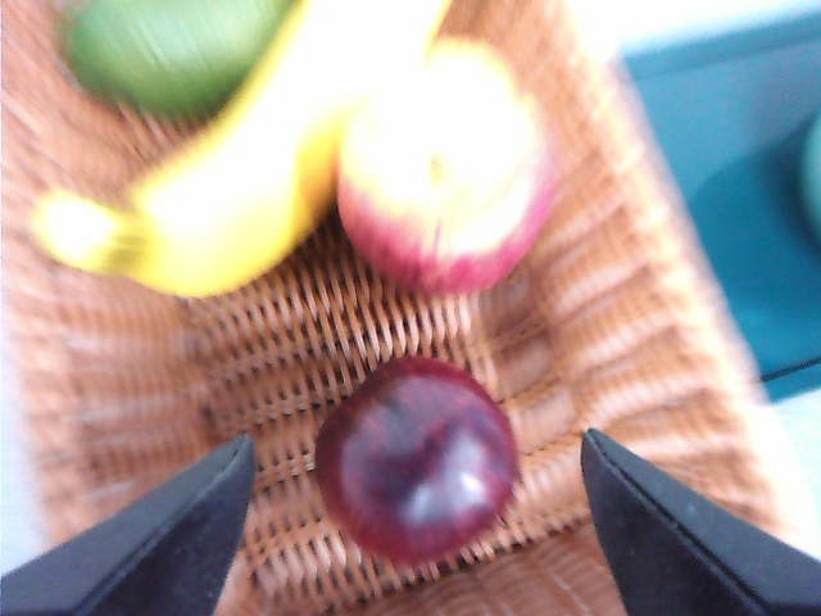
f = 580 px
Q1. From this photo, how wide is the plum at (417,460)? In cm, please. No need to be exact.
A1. 6 centimetres.

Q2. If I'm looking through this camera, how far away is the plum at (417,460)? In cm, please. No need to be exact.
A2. 15 centimetres.

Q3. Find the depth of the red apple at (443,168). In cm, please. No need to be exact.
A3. 17 centimetres.

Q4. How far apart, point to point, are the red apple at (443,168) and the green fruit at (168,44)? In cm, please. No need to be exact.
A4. 10 centimetres.

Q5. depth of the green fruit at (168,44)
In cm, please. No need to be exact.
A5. 19 centimetres.

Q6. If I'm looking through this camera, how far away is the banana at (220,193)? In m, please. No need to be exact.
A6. 0.17 metres.

